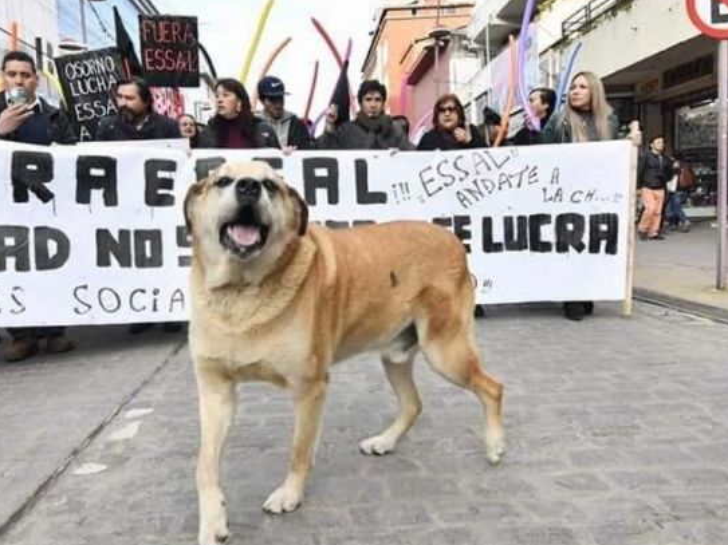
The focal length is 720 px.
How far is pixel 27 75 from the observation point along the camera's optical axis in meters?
6.04

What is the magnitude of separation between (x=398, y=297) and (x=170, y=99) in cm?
1131

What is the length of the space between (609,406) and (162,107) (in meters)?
11.1

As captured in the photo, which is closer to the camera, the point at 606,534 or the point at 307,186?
the point at 606,534

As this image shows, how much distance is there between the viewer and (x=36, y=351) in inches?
237

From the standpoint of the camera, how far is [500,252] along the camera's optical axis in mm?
6936

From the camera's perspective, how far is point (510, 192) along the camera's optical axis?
6935mm

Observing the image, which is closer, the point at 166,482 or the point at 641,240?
the point at 166,482

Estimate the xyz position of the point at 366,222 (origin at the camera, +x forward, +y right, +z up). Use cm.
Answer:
(676, 2, 46)

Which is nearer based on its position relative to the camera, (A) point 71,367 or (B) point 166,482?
(B) point 166,482

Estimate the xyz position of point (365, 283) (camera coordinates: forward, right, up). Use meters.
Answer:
(3.19, 0.00, -0.05)

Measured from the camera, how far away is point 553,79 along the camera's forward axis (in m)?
23.4

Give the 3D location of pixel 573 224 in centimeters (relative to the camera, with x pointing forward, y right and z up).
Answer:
(695, 197, 45)

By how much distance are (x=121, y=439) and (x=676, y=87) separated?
811 inches

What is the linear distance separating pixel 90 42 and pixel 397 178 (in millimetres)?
44658

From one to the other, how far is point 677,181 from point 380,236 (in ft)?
52.4

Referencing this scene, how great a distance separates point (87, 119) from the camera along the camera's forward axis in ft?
32.6

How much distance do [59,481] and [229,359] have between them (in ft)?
3.78

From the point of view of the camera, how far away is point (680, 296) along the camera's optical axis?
7.56 metres

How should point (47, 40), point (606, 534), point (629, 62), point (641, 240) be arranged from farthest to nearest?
point (47, 40) > point (629, 62) > point (641, 240) > point (606, 534)

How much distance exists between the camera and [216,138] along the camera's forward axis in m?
7.00

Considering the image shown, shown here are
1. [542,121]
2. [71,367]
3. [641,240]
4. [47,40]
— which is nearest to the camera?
[71,367]

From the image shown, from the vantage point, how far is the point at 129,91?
6.65m
